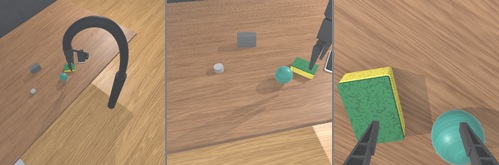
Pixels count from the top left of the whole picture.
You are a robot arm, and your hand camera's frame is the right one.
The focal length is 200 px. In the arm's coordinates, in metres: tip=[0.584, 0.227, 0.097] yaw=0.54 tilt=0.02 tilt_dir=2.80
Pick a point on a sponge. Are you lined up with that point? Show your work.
Sponge: at (373, 103)
Going straight down, the gripper lands at: (417, 70)
Error right in the image ≈ -0.052 m
Error up in the image ≈ -0.030 m
Image right, in the arm's axes = (cos(yaw), sin(yaw)) = (cos(0.54), sin(0.54)) = (0.858, 0.514)
Image up, in the arm's axes = (-sin(yaw), cos(yaw)) = (-0.514, 0.858)
Move = error right · image right + error up · image up = -0.052 · (0.858, 0.514) + (-0.030) · (-0.514, 0.858) = (-0.029, -0.052) m
Goal = tip + move = (0.584, 0.227) + (-0.029, -0.052) = (0.555, 0.175) m
Distance to move = √((-0.029)² + (-0.052)²) = 0.060 m
Lined up (within 0.02 m)? 0.060 ≥ 0.02, so no
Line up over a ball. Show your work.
Ball: at (451, 137)
Going straight down, the gripper lands at: (417, 70)
Error right in the image ≈ 0.040 m
Error up in the image ≈ -0.056 m
Image right, in the arm's axes = (cos(yaw), sin(yaw)) = (cos(0.54), sin(0.54)) = (0.858, 0.514)
Image up, in the arm's axes = (-sin(yaw), cos(yaw)) = (-0.514, 0.858)
Move = error right · image right + error up · image up = 0.040 · (0.858, 0.514) + (-0.056) · (-0.514, 0.858) = (0.063, -0.027) m
Goal = tip + move = (0.584, 0.227) + (0.063, -0.027) = (0.647, 0.200) m
Distance to move = √(0.063² + (-0.027)²) = 0.069 m
Lined up before moving (within 0.02 m)? 0.069 ≥ 0.02, so no
